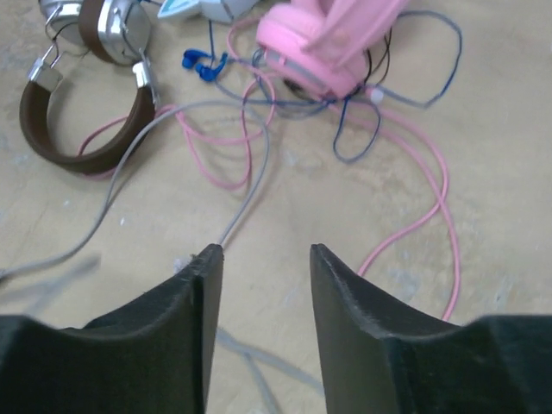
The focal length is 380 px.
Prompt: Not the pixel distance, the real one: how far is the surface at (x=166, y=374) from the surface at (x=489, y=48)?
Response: around 44.1 cm

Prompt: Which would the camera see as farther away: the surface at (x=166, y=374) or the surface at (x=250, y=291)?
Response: the surface at (x=250, y=291)

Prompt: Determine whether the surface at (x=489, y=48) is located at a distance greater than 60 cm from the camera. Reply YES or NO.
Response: NO

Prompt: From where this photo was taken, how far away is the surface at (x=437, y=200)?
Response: around 34.3 cm

